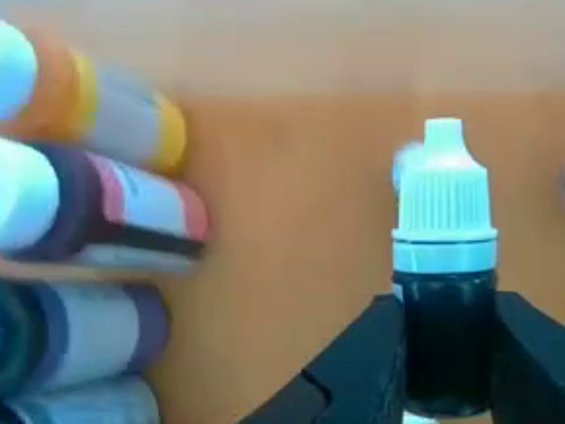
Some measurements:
- What's the length of the vector from the spot at 114,129 to the white pointed cap seen at 442,206? (in inches)
- 5.4 inches.
- Along the viewing direction, how far away is the spot at 521,364? (in inches)
- 3.1 inches.
- I'd like to know the distance between the spot at 208,282 and the spot at 10,241. (in inches)
- 3.5 inches.
